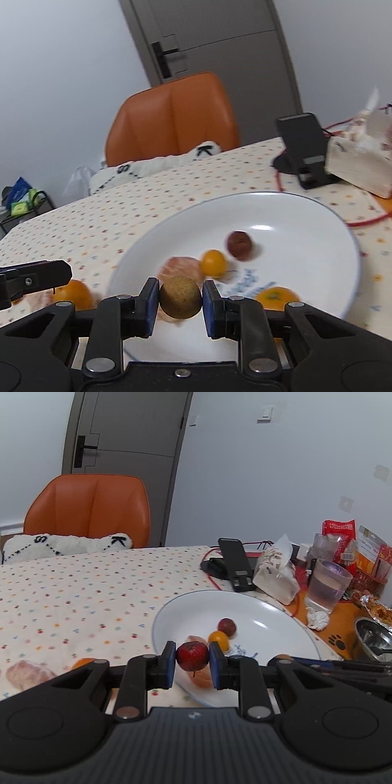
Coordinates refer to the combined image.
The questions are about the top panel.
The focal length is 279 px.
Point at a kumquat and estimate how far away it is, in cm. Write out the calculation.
Position in the image: (213, 262)
Edge pixels: (205, 253), (221, 275)
Apparent span = √((221 − 205)² + (275 − 253)²) = 27 px
Physical span ≈ 2.4 cm
Depth = focal length × physical span ÷ apparent span = 279 × 2.4 ÷ 27 = 24.8 cm
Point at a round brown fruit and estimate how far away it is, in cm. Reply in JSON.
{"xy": [180, 296], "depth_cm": 12.2}
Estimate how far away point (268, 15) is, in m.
1.286
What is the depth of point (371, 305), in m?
0.163
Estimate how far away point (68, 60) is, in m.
1.438
